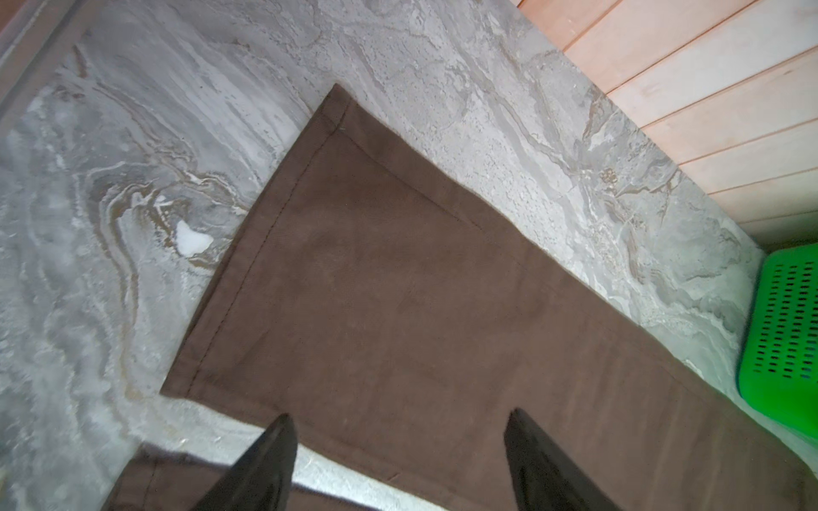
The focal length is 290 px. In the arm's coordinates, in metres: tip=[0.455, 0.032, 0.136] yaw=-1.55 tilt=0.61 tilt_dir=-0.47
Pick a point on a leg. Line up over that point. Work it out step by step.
Leg: pixel (398, 288)
Where the gripper would land: (344, 350)
Gap right in the picture ≈ 0.041 m
Gap up in the picture ≈ 0.042 m
Picture right, in the arm's axes = (cos(yaw), sin(yaw)) = (cos(-1.55), sin(-1.55)) = (0.021, -1.000)
Picture up, in the arm's axes = (-sin(yaw), cos(yaw)) = (1.000, 0.021)
Move = gap right × picture right + gap up × picture up = 0.041 × (0.021, -1.000) + 0.042 × (1.000, 0.021) = (0.043, -0.040) m
Target = tip + move = (0.455, 0.032) + (0.043, -0.040) = (0.498, -0.008) m
Length of the move = √(0.043² + (-0.040)²) = 0.059 m
Lined up before the move (within 0.02 m)? 0.059 ≥ 0.02, so no
